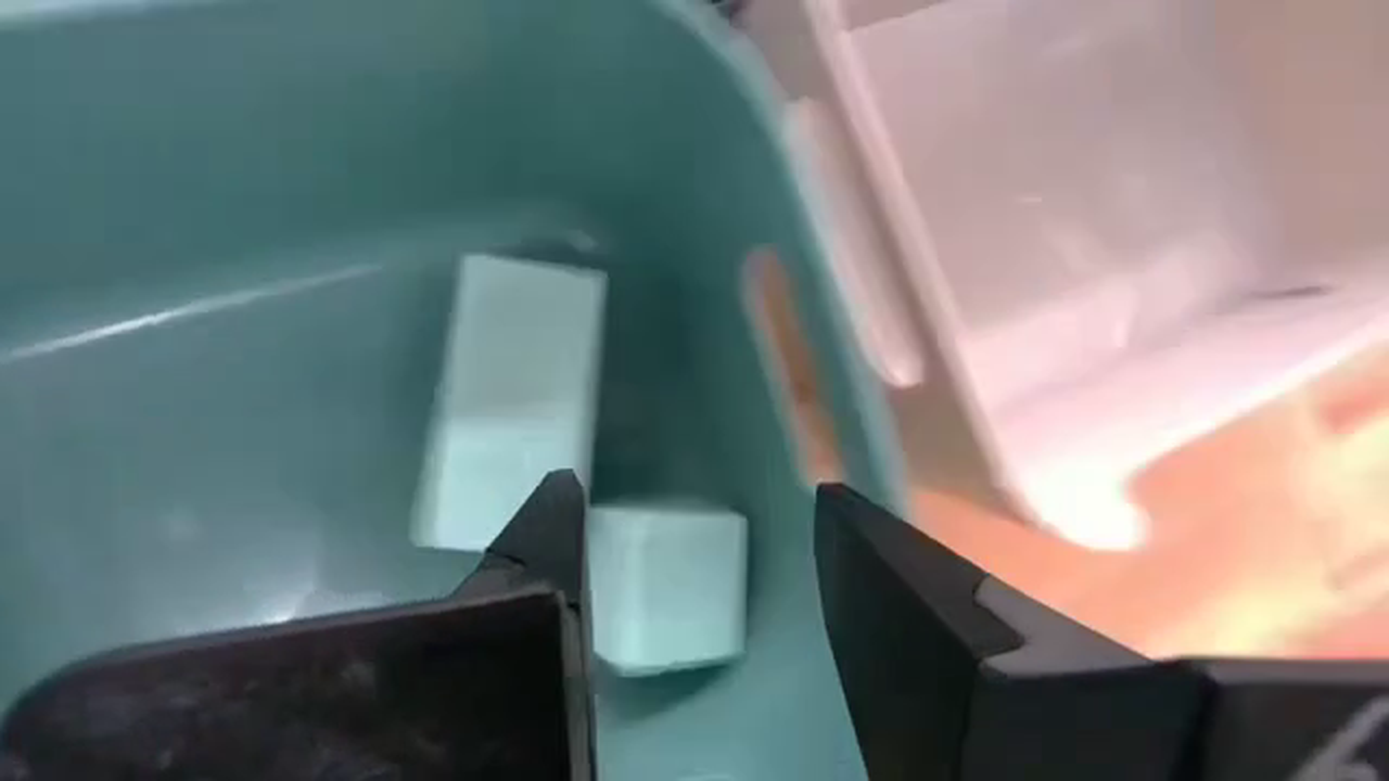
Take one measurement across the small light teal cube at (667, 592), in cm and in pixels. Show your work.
Actual size ≈ 3.5 cm
Endpoints: (667, 502), (667, 671)
Size in pixels = 671 - 502 = 169 px
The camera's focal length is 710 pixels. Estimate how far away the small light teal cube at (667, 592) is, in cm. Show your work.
Depth = focal length * actual size / size in pixels = 710 * 3.5 / 169 = 14.7 cm
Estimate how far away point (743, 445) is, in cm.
15.9
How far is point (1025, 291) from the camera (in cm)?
20.7
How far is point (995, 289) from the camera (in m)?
0.205
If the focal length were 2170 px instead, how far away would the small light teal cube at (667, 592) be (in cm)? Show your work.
Depth = focal length * actual size / size in pixels = 2170 * 3.5 / 169 = 44.9 cm
